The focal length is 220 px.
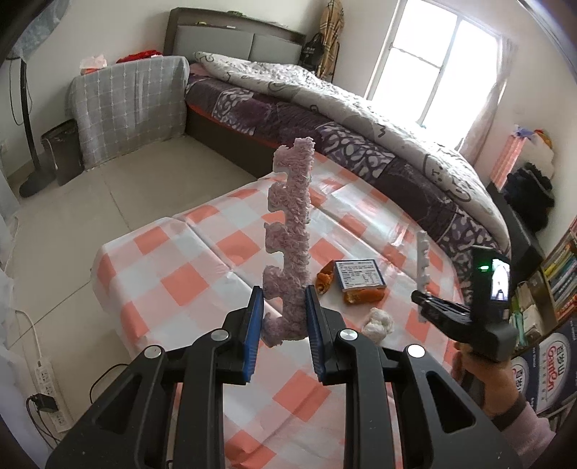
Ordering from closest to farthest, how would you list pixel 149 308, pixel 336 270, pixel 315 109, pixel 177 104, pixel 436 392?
pixel 436 392
pixel 149 308
pixel 336 270
pixel 315 109
pixel 177 104

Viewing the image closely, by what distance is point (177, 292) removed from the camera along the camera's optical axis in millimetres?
287

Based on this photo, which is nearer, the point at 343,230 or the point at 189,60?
the point at 343,230

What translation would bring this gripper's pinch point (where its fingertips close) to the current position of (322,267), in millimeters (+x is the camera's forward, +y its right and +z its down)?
(252, 67, 15)

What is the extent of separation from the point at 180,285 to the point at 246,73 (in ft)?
4.092

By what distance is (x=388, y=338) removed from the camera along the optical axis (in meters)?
0.310

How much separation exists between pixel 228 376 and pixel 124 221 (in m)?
0.835

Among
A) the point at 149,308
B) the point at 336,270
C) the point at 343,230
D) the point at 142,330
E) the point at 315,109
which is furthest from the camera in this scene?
the point at 315,109

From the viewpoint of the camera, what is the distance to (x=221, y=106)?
885 mm

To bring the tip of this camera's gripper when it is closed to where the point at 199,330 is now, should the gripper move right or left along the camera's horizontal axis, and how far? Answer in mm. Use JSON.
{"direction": "left", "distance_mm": 112}

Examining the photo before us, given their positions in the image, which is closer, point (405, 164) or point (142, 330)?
point (142, 330)

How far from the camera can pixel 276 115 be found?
76.2cm

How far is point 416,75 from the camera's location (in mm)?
1688

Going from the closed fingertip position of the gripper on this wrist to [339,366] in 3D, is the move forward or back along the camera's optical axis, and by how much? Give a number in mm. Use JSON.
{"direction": "back", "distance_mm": 66}

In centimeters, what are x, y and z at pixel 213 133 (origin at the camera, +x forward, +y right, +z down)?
(103.8, -37.1, -55.6)

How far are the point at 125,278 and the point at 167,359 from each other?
0.295m

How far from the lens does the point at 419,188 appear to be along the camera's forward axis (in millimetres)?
570

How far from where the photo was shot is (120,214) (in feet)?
2.223

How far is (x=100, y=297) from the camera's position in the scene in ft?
0.935

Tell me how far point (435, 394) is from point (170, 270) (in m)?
0.345

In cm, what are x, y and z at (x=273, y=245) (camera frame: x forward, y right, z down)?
(13.7, -0.7, 0.4)

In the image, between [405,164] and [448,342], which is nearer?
[448,342]

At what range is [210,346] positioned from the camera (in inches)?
2.73

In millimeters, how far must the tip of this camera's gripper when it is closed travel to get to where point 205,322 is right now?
191

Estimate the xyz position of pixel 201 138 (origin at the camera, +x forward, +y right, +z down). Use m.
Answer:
(1.122, -0.477, -0.579)

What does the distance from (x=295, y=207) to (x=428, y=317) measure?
7.70 inches

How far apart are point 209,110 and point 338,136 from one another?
68.6cm
